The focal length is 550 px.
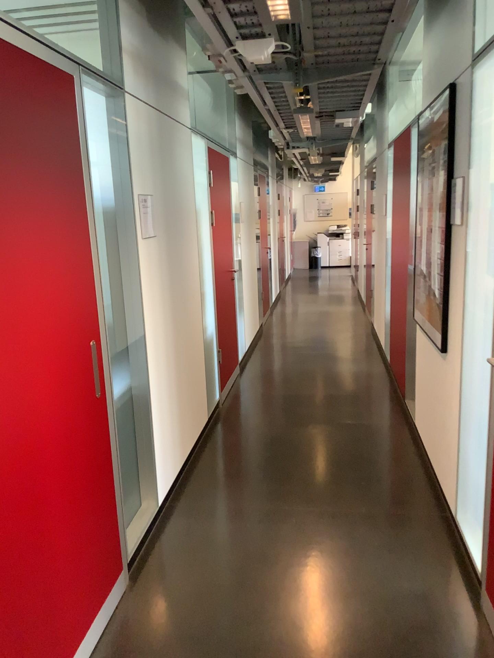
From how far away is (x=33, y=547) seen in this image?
167 cm

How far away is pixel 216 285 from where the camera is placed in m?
4.64

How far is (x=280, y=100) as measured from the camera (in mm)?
3912

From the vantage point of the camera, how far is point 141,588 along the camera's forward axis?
238cm

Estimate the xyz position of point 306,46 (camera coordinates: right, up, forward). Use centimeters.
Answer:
(28, 129, 257)

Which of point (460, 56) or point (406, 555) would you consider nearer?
point (460, 56)

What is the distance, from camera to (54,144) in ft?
5.98

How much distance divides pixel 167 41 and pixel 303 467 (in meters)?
2.72

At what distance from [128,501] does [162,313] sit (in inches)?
40.0

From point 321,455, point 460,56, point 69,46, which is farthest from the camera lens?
point 321,455

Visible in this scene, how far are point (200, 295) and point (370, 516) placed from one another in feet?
6.16

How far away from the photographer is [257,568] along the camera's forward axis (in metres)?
2.48

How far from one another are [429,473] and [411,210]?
169cm

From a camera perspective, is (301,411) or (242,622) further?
(301,411)

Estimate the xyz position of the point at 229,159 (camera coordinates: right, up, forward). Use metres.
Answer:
(-0.15, 1.46, 4.89)

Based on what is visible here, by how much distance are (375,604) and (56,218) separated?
6.35ft

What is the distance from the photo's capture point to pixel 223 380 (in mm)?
4941

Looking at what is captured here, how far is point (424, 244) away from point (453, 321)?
0.84 meters

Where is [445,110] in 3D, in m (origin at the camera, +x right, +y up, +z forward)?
(0.94, 0.99, 2.57)

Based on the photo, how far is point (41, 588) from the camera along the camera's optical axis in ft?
5.63

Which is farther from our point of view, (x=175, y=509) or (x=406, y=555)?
(x=175, y=509)

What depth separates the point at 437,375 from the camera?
289cm

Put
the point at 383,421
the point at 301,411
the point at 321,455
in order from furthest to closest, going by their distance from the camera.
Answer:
the point at 301,411, the point at 383,421, the point at 321,455
